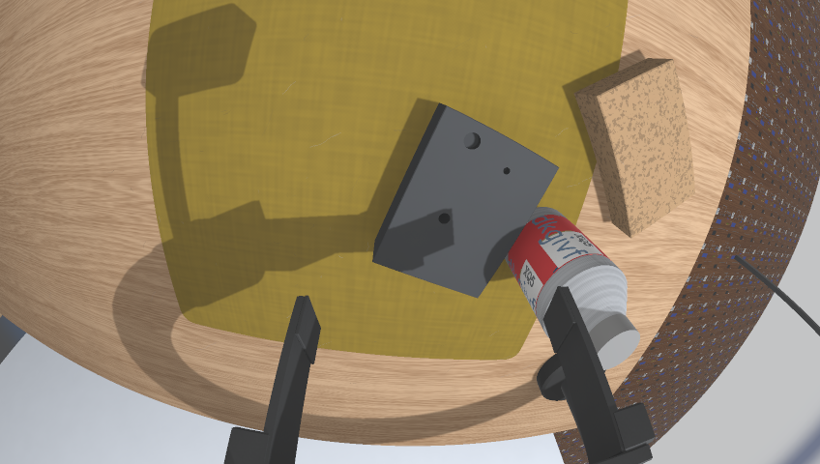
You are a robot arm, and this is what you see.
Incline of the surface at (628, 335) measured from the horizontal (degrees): 1
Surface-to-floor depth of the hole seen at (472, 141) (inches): 0.2
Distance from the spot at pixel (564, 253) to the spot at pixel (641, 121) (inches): 4.4
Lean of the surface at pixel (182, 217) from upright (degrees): 90
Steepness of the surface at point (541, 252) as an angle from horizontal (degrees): 90
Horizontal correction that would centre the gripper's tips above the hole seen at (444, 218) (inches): 0.6
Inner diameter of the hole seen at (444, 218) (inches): 0.3
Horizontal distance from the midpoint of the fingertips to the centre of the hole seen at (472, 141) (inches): 2.5
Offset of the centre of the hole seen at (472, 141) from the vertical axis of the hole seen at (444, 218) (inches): 2.0
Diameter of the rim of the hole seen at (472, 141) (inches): 0.4
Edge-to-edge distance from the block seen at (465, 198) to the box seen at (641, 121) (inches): 1.7
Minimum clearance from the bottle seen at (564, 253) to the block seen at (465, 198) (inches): 0.3
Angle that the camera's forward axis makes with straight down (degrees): 27
